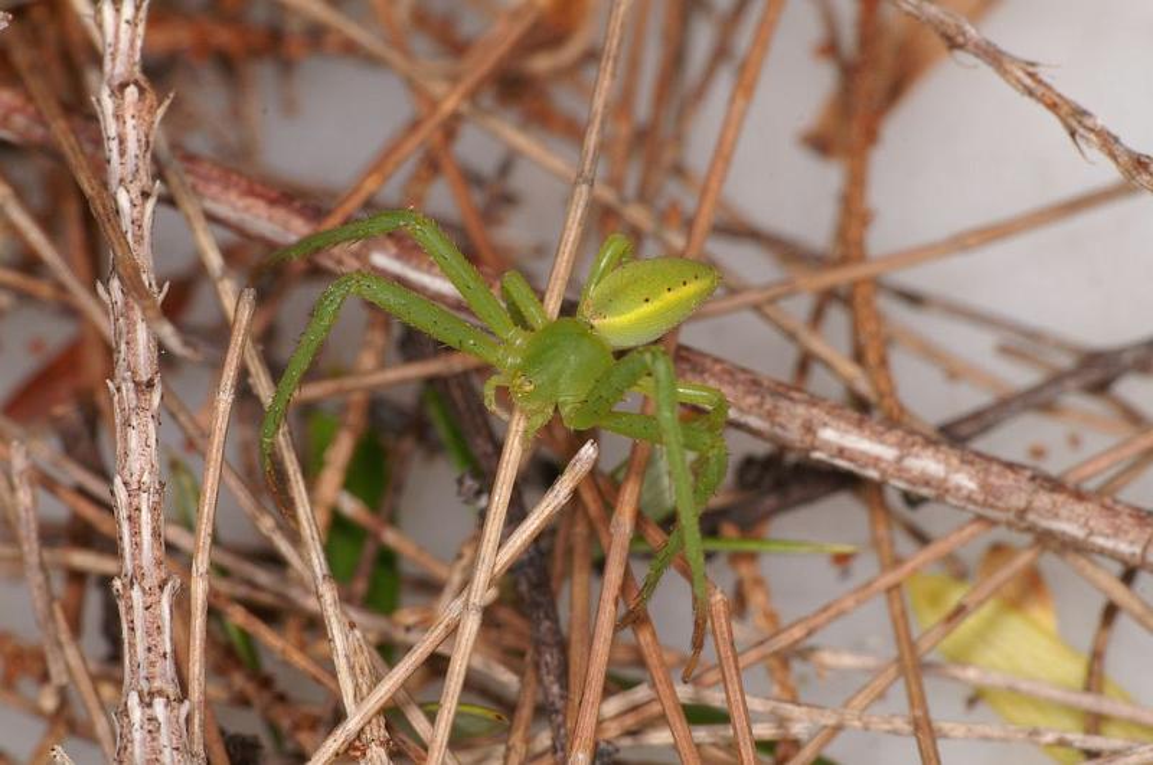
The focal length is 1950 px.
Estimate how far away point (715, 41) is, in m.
0.106
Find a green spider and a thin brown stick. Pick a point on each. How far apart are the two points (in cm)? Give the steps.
Green spider: at (555, 358), depth ≈ 7.8 cm
Thin brown stick: at (209, 510), depth ≈ 7.3 cm
Difference across the image ≈ 1.4 cm
Depth difference = 7.8 - 7.3 = 0.5 cm
Distance = sqrt(difference across the image^2 + depth difference^2) = sqrt(1.4^2 + 0.5^2) = 1.5 cm
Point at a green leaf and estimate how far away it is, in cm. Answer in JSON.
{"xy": [764, 545], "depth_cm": 8.4}
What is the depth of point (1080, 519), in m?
0.081
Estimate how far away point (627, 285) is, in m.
0.079
